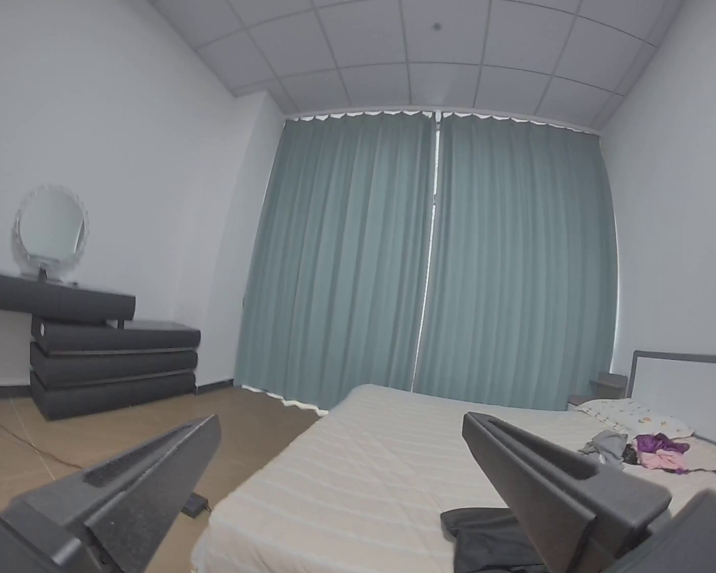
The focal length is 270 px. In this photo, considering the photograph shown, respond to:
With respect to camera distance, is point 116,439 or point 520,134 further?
point 520,134

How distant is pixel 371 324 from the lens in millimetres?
2119

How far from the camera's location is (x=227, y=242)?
211.1cm

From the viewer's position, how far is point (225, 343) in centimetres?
220.1

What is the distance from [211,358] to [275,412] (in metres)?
0.726

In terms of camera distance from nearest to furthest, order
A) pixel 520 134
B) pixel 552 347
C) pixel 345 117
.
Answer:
pixel 552 347 < pixel 520 134 < pixel 345 117

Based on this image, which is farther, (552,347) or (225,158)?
(225,158)

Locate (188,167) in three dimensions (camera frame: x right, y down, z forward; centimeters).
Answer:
(-147.4, -106.1, 195.2)

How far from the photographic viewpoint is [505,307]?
1.900 m

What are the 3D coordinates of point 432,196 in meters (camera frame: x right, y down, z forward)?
(0.632, -0.757, 2.140)

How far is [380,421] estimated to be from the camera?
109.3 centimetres

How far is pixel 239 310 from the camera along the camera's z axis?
235.3cm

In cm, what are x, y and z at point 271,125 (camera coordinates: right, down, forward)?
(-87.1, -166.9, 241.1)

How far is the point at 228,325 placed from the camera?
2.228m

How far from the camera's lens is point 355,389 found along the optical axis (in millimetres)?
1610

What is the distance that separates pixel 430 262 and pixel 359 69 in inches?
69.40

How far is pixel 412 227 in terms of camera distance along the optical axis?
213.0 centimetres

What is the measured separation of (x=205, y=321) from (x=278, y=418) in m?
0.979

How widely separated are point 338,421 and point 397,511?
557 mm

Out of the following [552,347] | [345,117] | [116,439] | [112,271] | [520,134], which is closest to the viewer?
[116,439]

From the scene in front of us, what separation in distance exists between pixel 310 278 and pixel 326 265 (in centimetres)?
18.0

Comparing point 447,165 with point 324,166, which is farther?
point 324,166

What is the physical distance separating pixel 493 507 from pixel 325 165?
266.9 centimetres
